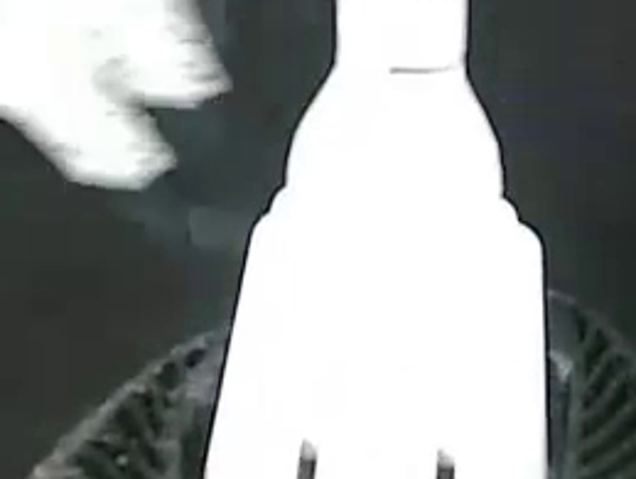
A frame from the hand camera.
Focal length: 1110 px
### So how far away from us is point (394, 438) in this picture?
~11.1 centimetres.

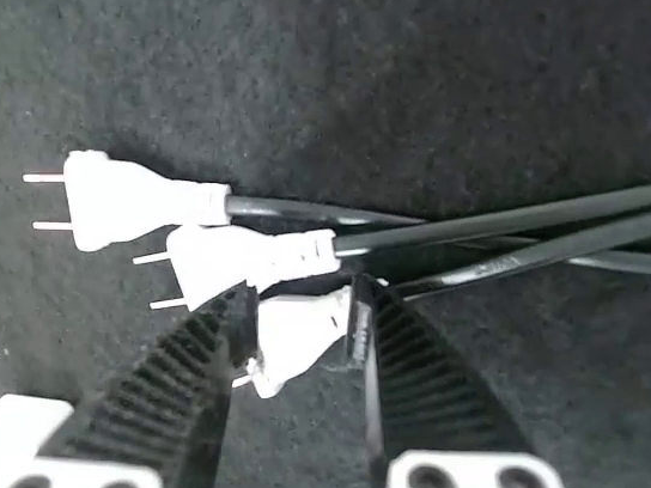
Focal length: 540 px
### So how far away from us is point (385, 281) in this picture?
~12.4 centimetres.

